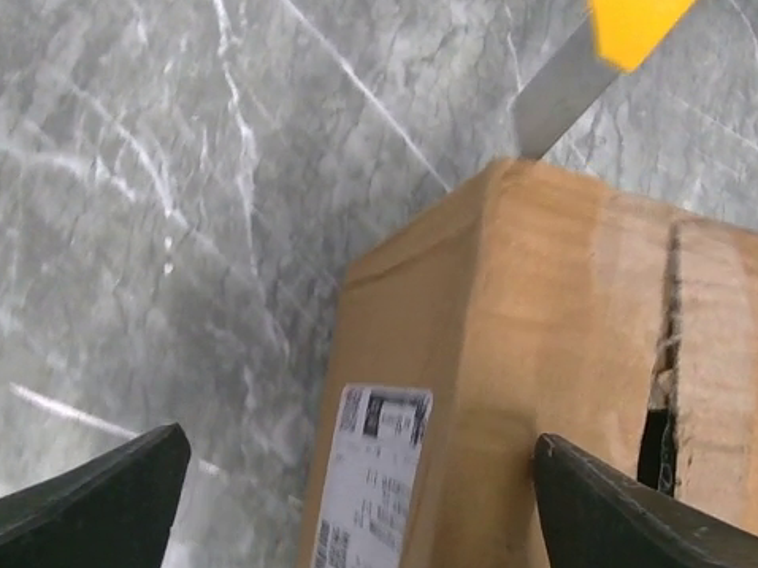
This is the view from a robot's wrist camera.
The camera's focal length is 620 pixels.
If the photo were cut along a vertical line running between the yellow utility knife located at x=628, y=19 and the white label located at x=381, y=419, which piece would hold the yellow utility knife located at x=628, y=19, the right or left one?
A) left
B) right
=> B)
In the camera view, does sliding the white label located at x=381, y=419 away from the yellow utility knife located at x=628, y=19 mean moving it left or right?
A) left
B) right
=> A)
Working up from the photo's lower edge, would the yellow utility knife located at x=628, y=19 be met sooner than the white label located at x=381, y=419?
A) no
B) yes
=> A)
If an object at the centre and the cardboard located at x=533, y=300 were listed from right to left, would the cardboard located at x=533, y=300 be listed before or after the centre object?
A) before
B) after
=> A)
